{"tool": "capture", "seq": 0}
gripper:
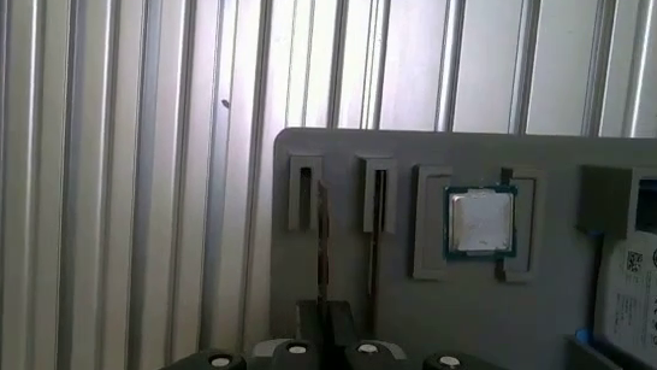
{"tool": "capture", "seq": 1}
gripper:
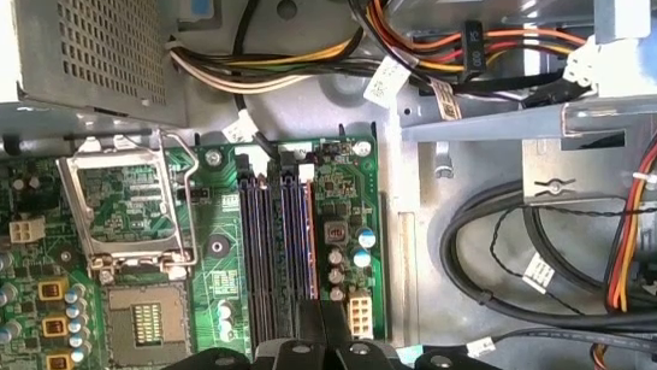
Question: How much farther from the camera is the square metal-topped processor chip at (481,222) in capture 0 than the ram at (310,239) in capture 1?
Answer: 3.7 centimetres

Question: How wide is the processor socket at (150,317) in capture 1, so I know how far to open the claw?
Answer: roughly 3.9 centimetres

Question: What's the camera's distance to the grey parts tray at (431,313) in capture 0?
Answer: roughly 25.5 centimetres

